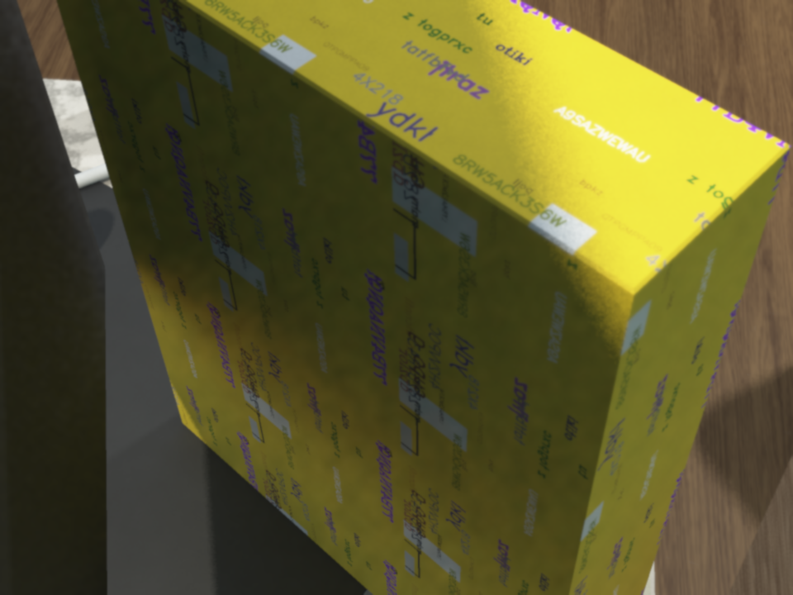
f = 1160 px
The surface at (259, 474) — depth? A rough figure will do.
49 cm
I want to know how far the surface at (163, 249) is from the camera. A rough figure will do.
41 cm
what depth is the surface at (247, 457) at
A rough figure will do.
49 cm
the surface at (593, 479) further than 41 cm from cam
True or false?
False
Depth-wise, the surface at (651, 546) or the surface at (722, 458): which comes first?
The surface at (651, 546)
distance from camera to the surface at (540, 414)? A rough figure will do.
29 cm
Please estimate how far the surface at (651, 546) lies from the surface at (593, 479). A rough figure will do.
12 cm
